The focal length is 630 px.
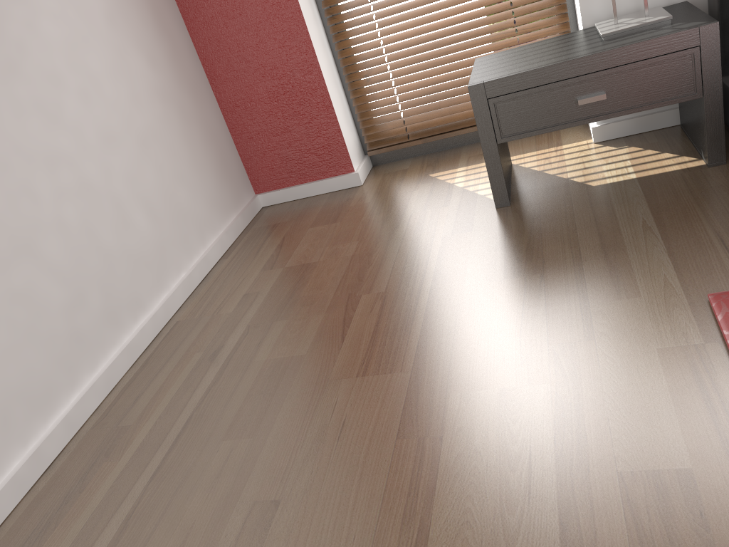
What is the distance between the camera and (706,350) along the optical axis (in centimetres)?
126

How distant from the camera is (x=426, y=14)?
261cm

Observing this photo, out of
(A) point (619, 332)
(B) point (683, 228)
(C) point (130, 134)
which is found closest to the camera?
(A) point (619, 332)

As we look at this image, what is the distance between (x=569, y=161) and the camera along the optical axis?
90.6 inches

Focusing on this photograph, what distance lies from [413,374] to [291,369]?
1.17 feet

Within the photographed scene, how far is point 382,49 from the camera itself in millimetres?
2668

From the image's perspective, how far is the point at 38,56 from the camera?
182cm

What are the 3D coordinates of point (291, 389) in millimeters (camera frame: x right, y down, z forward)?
(-182, 291, 1577)

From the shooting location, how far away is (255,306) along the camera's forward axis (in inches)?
80.8

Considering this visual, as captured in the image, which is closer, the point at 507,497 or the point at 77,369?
the point at 507,497

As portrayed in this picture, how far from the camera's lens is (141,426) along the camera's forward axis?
164 cm

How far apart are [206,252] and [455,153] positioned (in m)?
1.15

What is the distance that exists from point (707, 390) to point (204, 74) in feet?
7.44

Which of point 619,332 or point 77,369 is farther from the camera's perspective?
point 77,369

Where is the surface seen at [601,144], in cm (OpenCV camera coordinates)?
(88, -48, 235)

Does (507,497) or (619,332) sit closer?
(507,497)

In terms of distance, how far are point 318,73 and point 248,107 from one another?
14.1 inches

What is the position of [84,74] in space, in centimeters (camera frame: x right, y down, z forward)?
(-88, -63, 199)

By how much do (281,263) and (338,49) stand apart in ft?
3.32

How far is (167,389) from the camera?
176cm

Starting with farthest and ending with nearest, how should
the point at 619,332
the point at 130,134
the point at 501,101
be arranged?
the point at 130,134 > the point at 501,101 > the point at 619,332

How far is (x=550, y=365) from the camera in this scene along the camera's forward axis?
1.36 meters

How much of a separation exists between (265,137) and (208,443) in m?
1.63
